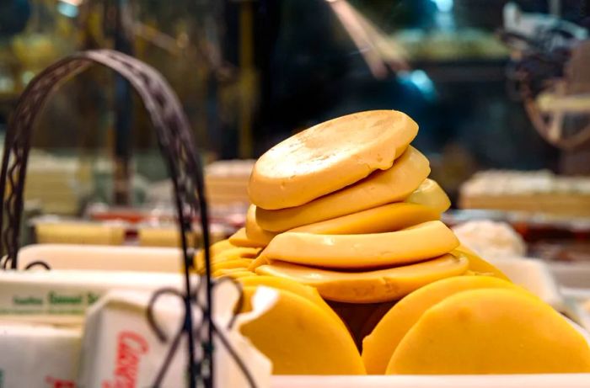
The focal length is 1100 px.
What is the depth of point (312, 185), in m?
0.642
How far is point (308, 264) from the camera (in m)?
0.639
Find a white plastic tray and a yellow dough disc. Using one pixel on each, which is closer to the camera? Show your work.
White plastic tray: at (103, 257), depth ~ 78.6 cm
Yellow dough disc: at (368, 279), depth ~ 62.3 cm
Compare the depths: 62.3 < 78.6
Answer: yellow dough disc
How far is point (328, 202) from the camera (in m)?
0.649
